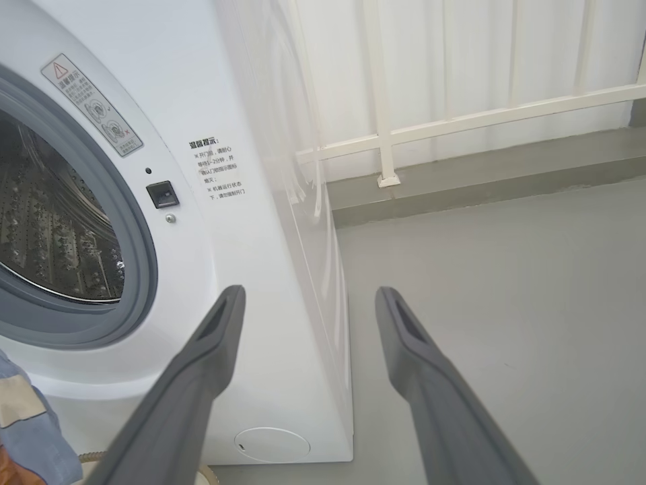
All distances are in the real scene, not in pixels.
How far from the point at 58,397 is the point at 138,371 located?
0.122 m

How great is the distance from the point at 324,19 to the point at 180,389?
0.976 metres

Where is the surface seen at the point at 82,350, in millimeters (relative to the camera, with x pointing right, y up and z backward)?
(-295, -133, -377)

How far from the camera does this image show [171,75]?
19.9 centimetres

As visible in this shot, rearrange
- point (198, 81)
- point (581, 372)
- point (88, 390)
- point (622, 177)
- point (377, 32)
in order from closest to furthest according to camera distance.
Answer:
1. point (198, 81)
2. point (88, 390)
3. point (581, 372)
4. point (377, 32)
5. point (622, 177)

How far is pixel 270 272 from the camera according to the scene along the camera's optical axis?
27.9 cm

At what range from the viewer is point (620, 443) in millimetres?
434

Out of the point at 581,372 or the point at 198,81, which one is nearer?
the point at 198,81

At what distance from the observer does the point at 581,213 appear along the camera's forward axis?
0.875 metres

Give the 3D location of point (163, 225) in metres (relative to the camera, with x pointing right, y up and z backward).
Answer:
(-0.139, 0.015, -0.277)

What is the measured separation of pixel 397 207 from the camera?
3.322 ft

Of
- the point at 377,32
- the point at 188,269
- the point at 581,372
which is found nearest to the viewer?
the point at 188,269

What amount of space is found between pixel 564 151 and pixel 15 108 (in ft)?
4.107

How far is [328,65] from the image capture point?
892mm

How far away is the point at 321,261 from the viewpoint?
1.407 feet

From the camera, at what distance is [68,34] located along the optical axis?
195mm

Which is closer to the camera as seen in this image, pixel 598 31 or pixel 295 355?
pixel 295 355

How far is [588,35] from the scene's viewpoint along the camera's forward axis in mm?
829

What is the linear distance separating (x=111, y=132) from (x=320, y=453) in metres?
0.457

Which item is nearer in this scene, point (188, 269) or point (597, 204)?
point (188, 269)

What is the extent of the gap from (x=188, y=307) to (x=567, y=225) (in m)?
0.918

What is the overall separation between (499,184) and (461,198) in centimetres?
11.0

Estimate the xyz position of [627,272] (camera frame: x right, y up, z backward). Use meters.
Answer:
(0.614, -0.061, -0.681)
